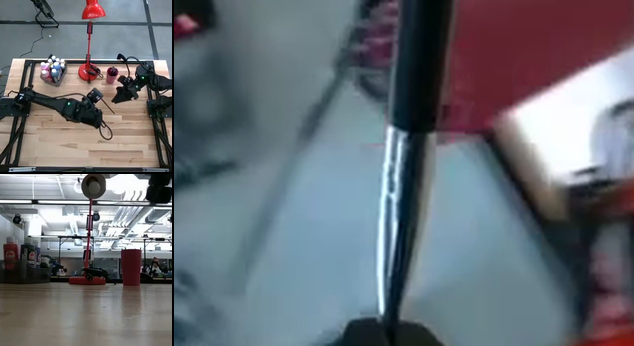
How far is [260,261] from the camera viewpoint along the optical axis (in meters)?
3.85

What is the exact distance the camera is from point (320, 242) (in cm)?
342.3

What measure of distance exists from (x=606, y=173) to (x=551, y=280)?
119 mm

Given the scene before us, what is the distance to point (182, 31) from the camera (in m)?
3.33

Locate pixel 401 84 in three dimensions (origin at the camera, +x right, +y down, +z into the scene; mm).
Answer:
(-1, -10, 93)

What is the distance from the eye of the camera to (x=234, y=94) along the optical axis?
144.61 inches

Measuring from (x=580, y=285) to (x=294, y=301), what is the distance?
352.5 centimetres

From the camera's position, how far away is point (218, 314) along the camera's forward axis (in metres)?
3.72

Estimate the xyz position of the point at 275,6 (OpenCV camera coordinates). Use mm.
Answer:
(-489, -621, 2920)

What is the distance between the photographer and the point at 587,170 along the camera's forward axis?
0.47 m

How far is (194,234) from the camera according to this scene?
3.74 metres

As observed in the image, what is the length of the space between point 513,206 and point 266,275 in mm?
3402

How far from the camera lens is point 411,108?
0.305 ft

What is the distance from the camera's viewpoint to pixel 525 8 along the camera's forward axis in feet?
1.28

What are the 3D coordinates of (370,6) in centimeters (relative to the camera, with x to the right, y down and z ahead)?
(-2.7, -12.6, 60.1)
